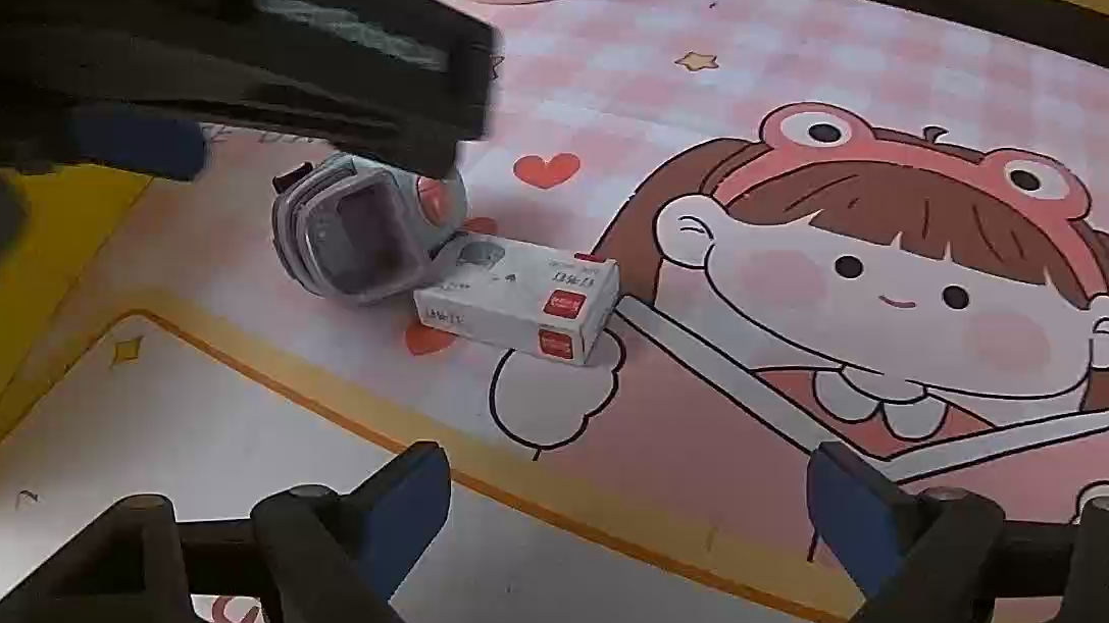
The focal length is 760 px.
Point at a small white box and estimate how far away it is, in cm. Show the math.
Location: (507, 294)
Opposite edges: (439, 275), (607, 316)
Size in pixels = sqrt((607 - 439)^2 + (316 - 275)^2) = 173 px
Real size ≈ 5.2 cm
Depth = focal length * real size / size in pixels = 760 * 5.2 / 173 = 22.8 cm
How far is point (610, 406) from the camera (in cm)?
20.6
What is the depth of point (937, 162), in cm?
29.0
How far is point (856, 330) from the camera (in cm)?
22.3
